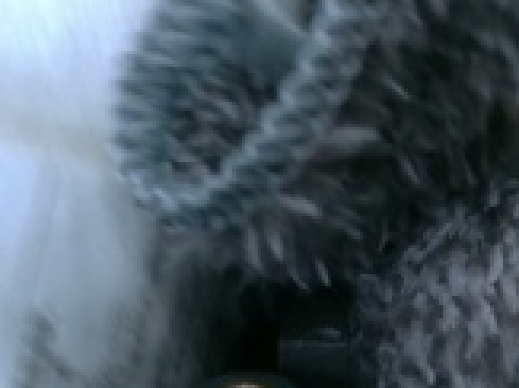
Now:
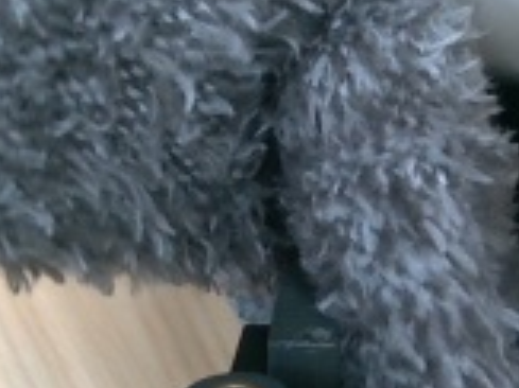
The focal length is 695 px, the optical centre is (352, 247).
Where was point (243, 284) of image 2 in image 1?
moved
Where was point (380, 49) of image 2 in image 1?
moved
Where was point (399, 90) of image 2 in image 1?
moved
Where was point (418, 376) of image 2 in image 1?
moved
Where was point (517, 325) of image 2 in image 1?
moved
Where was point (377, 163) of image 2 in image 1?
moved
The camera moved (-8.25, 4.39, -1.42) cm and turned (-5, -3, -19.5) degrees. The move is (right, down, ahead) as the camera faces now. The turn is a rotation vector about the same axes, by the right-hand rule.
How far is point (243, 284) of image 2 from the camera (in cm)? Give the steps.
Match in image 1: it moved, so can't triangulate
Depth by eye ≈ 9.4 cm
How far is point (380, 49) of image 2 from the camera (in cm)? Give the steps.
Match in image 1: it moved, so can't triangulate
Depth by eye ≈ 8.1 cm
